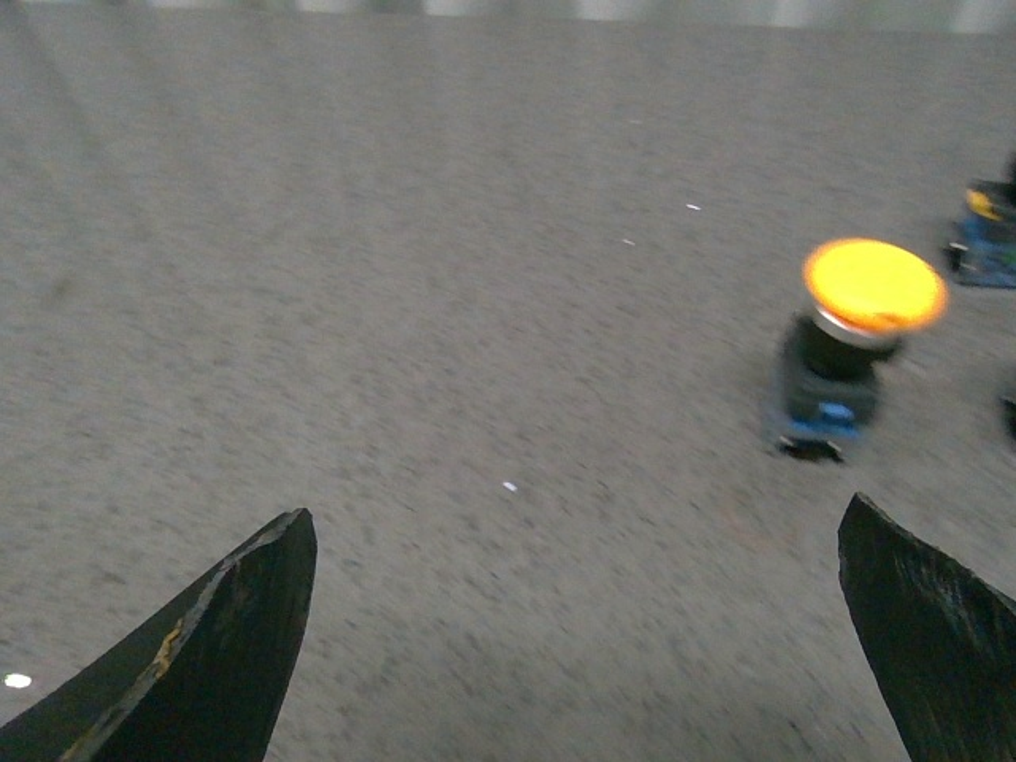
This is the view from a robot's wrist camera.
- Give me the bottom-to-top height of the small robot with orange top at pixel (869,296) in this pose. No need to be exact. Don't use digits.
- seventy-seven millimetres
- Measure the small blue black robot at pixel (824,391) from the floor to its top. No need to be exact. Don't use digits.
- sixty-two millimetres
